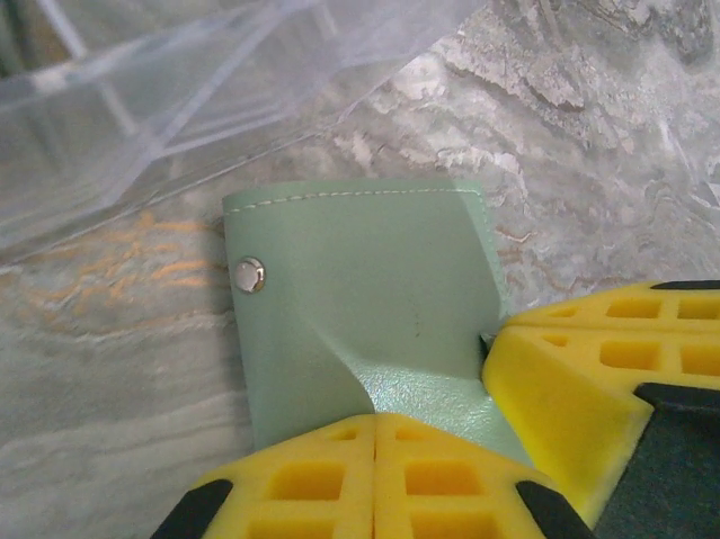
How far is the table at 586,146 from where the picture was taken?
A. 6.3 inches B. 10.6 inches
A
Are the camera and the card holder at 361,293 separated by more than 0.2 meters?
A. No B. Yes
A
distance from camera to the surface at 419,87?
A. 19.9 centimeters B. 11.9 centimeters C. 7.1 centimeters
B
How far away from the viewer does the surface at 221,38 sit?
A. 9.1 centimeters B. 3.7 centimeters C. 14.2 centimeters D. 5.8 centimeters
A
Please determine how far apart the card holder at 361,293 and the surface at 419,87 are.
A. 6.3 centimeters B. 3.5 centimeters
A
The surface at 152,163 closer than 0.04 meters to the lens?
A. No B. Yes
A
